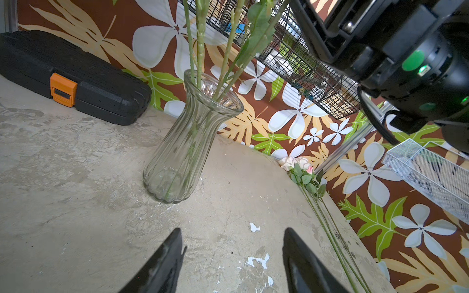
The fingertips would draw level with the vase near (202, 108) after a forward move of 5.7 in.
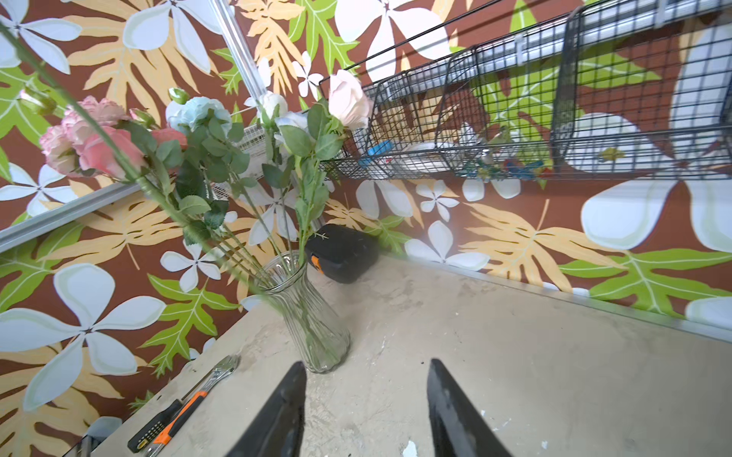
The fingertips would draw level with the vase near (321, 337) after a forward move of 10.6 in.
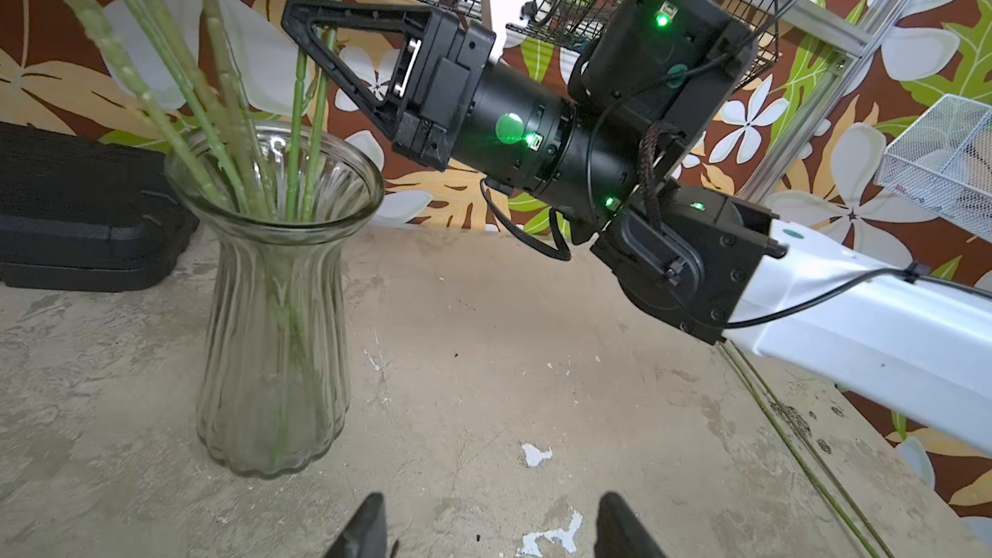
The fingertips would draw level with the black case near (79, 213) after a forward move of 10.3 in.
